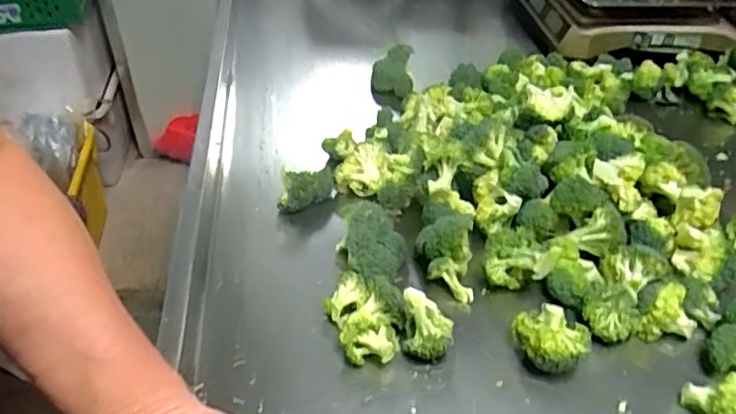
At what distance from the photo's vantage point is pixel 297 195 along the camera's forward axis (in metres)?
0.66

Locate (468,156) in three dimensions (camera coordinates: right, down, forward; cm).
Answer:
(10.8, -5.4, 65.0)

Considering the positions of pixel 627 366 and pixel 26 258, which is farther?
pixel 627 366

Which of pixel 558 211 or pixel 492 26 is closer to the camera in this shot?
pixel 558 211

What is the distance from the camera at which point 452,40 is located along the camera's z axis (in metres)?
1.04

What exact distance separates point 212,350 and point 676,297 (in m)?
0.41

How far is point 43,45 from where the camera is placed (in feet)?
4.91

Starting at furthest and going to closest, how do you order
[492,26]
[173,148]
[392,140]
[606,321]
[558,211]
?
[173,148]
[492,26]
[392,140]
[558,211]
[606,321]

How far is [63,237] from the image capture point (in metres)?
0.36

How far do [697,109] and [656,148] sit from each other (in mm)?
271

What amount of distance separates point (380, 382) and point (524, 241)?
0.20m

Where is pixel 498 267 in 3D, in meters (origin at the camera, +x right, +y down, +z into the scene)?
(0.124, 0.058, 0.573)

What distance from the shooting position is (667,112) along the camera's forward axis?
88.0 centimetres

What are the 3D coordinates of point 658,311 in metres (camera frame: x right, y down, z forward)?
(0.255, 0.092, 0.530)

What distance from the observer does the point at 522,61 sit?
2.779ft

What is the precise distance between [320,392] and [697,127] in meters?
0.69

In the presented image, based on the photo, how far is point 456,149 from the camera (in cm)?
60.7

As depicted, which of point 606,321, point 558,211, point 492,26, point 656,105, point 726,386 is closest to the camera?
point 726,386

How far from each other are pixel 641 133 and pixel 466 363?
38.7cm

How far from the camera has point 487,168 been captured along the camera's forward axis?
65.3 centimetres

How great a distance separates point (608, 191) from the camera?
60.2 cm

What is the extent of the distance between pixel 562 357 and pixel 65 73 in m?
1.49

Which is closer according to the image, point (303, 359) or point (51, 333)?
point (51, 333)
